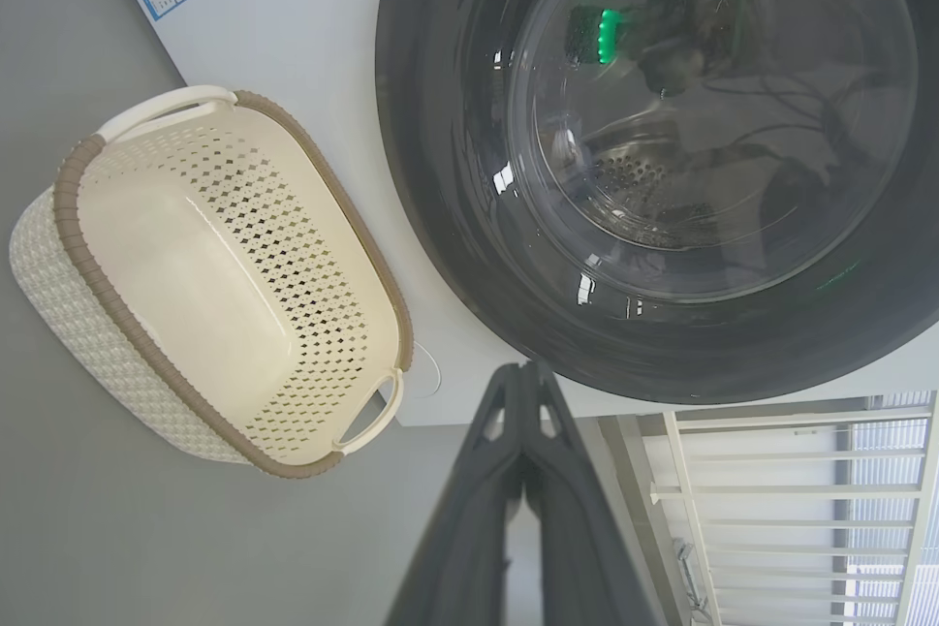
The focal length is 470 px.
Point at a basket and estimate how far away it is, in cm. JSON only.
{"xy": [201, 272], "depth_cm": 45.0}
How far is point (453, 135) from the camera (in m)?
0.371
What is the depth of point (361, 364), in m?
0.493
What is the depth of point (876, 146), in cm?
32.6
